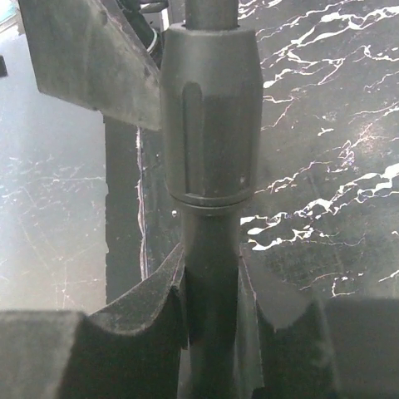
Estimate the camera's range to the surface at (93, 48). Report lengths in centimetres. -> Looks like 13.2 centimetres.
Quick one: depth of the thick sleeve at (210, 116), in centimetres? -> Roughly 8.2 centimetres from the viewpoint.
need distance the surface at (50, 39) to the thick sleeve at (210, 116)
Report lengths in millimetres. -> My estimate is 96 millimetres.
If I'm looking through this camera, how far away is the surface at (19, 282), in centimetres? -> It's about 48.5 centimetres away.
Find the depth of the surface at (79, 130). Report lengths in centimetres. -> Depth: 55.6 centimetres.
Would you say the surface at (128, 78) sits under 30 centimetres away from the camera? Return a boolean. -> True
